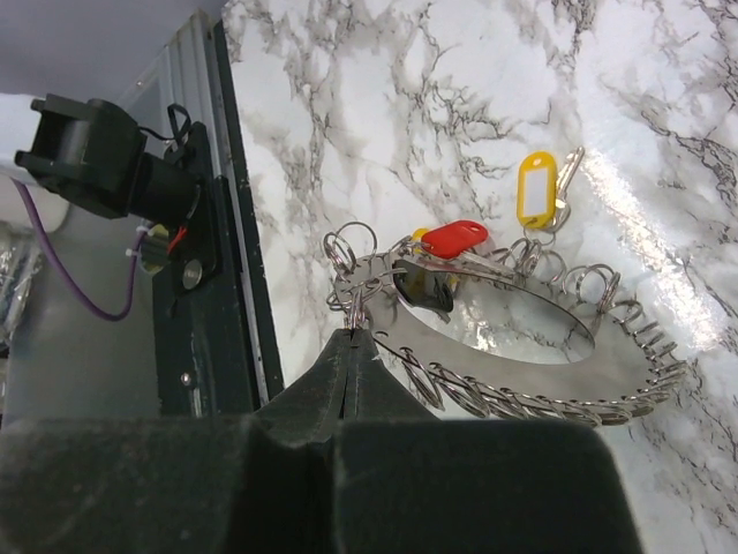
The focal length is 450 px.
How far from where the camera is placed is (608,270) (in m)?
0.237

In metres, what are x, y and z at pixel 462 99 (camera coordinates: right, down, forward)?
(0.064, -0.126, 0.318)

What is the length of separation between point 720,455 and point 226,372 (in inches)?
13.39

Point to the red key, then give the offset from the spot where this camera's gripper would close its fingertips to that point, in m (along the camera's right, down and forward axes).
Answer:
(456,239), offset (0.054, -0.042, 0.107)

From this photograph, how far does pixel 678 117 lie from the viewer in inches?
9.28

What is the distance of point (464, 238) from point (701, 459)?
0.498 feet

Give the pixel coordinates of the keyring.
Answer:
(542,375)

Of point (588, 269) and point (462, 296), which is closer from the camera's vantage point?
point (588, 269)

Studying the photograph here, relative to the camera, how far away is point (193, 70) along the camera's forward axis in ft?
1.855

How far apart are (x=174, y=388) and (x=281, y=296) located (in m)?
0.152

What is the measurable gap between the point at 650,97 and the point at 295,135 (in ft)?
0.925

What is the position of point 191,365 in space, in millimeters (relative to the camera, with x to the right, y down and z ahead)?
(-167, 80, 419)

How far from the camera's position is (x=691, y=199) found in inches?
8.80

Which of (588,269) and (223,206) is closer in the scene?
(588,269)

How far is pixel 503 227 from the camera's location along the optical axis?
278mm

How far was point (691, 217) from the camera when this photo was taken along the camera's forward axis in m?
0.222

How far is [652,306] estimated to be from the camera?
223mm

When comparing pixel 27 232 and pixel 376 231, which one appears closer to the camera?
pixel 376 231

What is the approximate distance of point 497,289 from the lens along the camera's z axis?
27.1 centimetres
